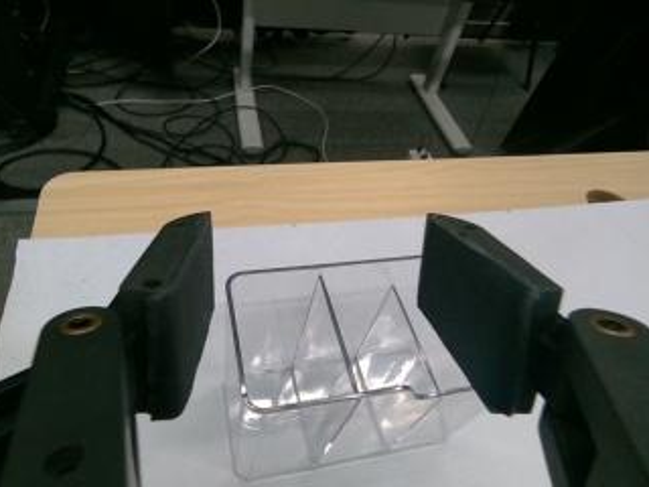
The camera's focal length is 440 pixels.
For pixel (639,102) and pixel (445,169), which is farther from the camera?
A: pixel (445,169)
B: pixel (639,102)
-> B: pixel (639,102)
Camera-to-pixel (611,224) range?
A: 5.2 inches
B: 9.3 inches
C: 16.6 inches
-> C: 16.6 inches
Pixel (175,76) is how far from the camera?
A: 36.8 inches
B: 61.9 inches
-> B: 61.9 inches
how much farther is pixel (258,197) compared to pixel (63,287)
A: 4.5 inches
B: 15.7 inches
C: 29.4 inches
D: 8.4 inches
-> A: 4.5 inches
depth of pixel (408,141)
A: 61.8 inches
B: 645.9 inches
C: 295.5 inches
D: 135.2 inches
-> A: 61.8 inches
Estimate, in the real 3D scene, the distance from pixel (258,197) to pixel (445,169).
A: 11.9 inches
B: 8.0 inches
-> B: 8.0 inches
